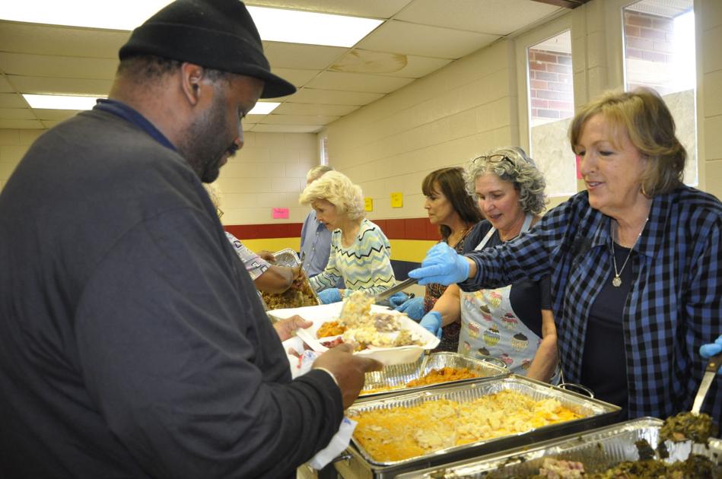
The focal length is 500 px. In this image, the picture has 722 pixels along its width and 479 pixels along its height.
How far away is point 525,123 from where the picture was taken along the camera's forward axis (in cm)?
423

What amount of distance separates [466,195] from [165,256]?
2505 millimetres

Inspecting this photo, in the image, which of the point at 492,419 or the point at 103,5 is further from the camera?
the point at 103,5

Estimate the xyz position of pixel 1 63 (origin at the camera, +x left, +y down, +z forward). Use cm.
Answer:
(320, -157, 443)

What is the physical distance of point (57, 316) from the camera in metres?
0.79

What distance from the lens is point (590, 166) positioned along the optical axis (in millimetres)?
1735

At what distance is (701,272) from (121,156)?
61.4 inches

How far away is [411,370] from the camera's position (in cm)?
226

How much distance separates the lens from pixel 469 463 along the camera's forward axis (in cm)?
125

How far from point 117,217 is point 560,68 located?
13.4 feet

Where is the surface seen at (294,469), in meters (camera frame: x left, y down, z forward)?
(0.14, 0.48, 1.05)

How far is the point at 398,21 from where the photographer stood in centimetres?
386

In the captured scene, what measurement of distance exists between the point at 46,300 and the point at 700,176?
3435 millimetres

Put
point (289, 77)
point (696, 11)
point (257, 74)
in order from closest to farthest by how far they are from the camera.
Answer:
point (257, 74) → point (696, 11) → point (289, 77)

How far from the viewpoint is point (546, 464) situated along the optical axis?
49.8 inches

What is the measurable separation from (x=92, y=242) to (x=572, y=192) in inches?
148

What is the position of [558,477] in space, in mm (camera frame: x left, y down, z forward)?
(-485, 587, 1227)

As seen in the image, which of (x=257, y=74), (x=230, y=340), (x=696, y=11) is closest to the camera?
(x=230, y=340)

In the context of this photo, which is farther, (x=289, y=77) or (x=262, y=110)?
(x=262, y=110)

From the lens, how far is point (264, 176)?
8.52 m

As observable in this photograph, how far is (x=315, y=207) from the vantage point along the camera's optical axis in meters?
3.90

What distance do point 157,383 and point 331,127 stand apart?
733 cm

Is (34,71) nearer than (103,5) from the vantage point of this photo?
No
